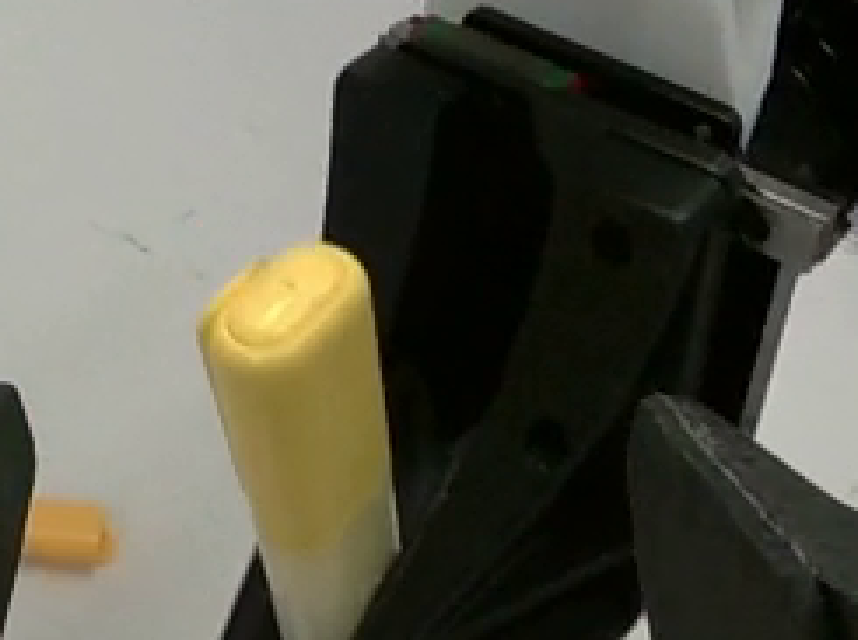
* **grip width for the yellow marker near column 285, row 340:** 20 mm
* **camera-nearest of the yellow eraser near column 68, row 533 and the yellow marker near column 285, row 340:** the yellow marker
